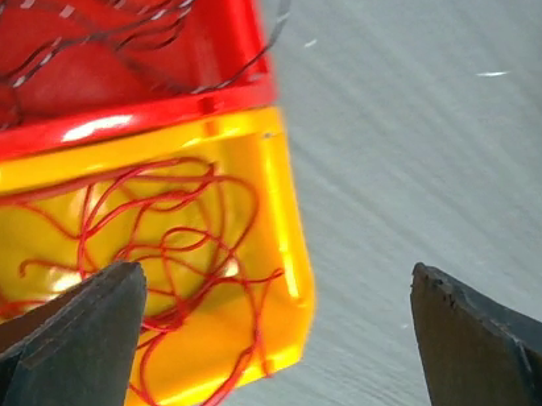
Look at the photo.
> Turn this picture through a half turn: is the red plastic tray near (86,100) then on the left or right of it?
right
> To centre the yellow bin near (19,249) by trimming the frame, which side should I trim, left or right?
right
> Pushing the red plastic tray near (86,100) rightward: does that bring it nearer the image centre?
yes
